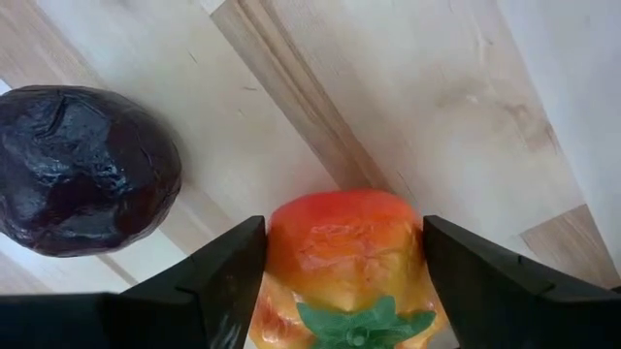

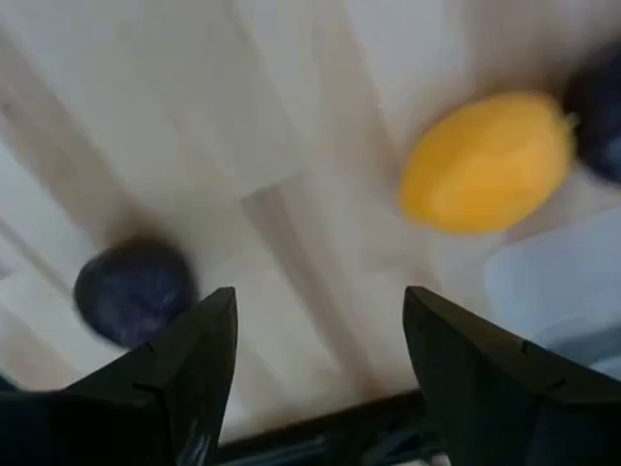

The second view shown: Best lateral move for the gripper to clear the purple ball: right.
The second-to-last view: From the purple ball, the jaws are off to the right as seen in the photo.
